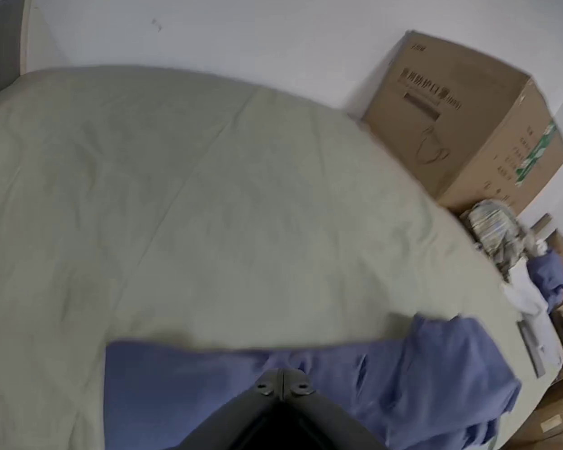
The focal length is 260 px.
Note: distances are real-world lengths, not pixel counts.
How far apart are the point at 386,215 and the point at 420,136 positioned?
1.579ft

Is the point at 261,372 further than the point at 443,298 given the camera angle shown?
No

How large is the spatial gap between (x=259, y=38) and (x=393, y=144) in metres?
0.63

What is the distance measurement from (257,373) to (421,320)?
201 millimetres

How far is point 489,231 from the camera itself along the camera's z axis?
574mm

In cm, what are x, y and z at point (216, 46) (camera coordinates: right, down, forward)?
(-23.3, -66.2, 78.2)

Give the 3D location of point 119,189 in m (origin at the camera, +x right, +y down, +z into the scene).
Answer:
(-0.203, -0.050, 0.281)

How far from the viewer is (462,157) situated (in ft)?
1.95

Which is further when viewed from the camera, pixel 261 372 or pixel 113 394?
pixel 261 372

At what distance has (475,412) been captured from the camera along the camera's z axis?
0.16 metres

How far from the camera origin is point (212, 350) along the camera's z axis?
188mm

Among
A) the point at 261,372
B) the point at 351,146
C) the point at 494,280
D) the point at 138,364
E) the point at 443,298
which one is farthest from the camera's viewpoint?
the point at 351,146

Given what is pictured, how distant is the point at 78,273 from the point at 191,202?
158mm

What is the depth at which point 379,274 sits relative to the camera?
33.1cm

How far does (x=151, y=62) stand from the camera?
764mm

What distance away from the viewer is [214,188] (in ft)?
1.12

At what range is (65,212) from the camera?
227mm

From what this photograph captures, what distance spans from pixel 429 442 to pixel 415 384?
0.06m

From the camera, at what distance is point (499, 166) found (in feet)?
1.88

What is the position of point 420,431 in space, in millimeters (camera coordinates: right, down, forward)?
(126, 179, 153)

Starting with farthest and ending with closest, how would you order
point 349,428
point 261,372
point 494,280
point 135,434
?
point 494,280 → point 261,372 → point 135,434 → point 349,428

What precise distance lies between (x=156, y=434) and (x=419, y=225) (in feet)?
1.82
